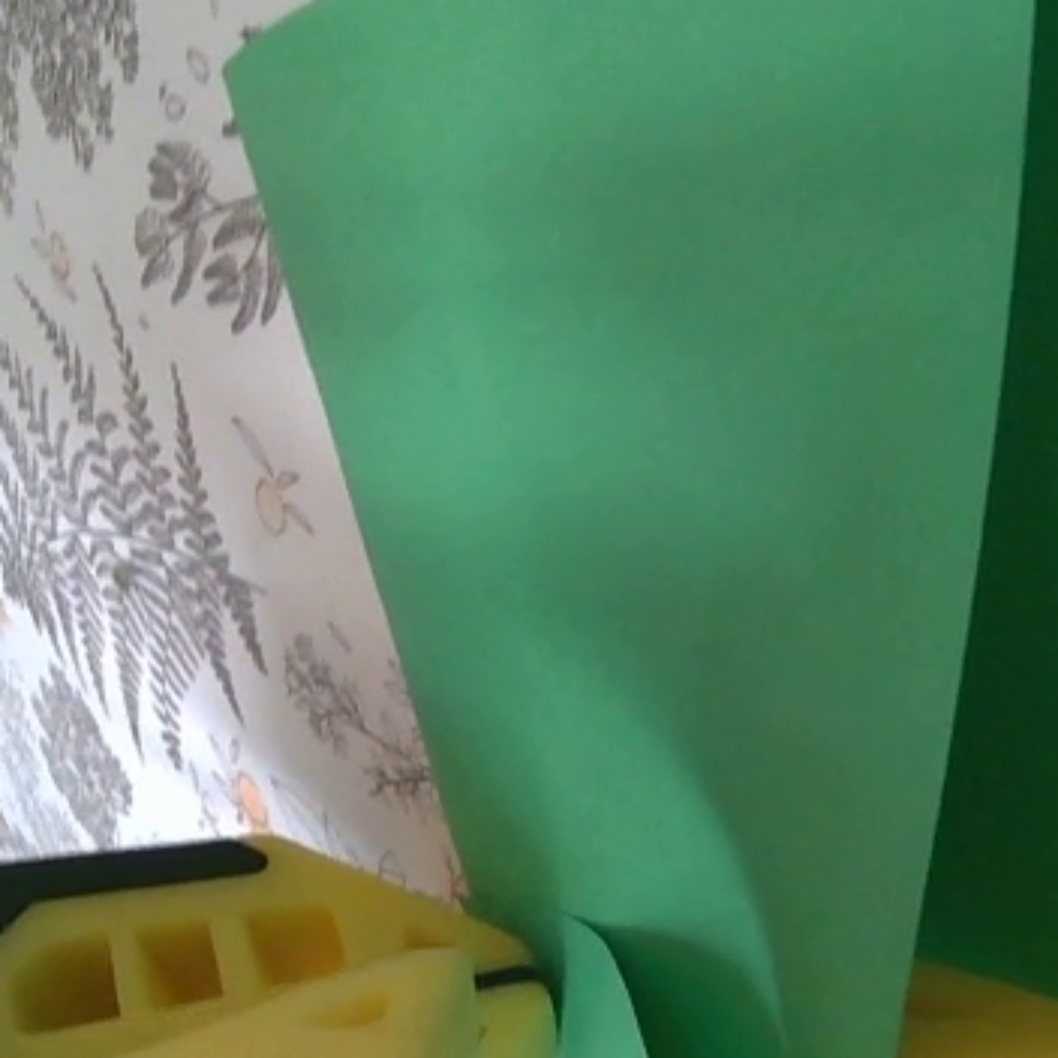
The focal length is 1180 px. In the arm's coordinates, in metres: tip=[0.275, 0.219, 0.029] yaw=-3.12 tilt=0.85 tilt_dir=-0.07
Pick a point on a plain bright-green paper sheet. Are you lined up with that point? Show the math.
Plain bright-green paper sheet: pixel (647, 181)
Going straight down, the gripper lands at: (745, 926)
Gap right in the image ≈ -0.013 m
Gap up in the image ≈ 0.061 m
Image right, in the arm's axes = (cos(yaw), sin(yaw)) = (cos(-3.12), sin(-3.12)) = (-1.000, -0.022)
Image up, in the arm's axes = (-sin(yaw), cos(yaw)) = (0.022, -1.000)
Move = gap right × image right + gap up × image up = -0.013 × (-1.000, -0.022) + 0.061 × (0.022, -1.000) = (0.014, -0.061) m
New position = tip + move = (0.275, 0.219) + (0.014, -0.061) = (0.289, 0.158) m
Distance to move = √(0.014² + (-0.061)²) = 0.063 m
Lined up (within 0.02 m)? 0.063 ≥ 0.02, so no
